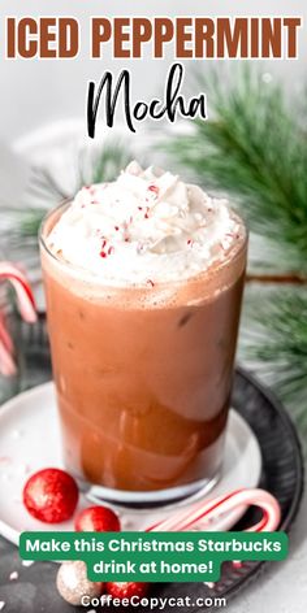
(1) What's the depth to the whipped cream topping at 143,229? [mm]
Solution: Depth: 595 mm.
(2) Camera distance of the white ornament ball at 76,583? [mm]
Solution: Its depth is about 596 mm.
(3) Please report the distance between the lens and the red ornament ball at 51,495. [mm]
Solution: 632 mm from the camera.
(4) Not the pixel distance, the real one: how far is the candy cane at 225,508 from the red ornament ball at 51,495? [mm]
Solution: Close to 75 mm.
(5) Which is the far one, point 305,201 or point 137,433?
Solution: point 305,201
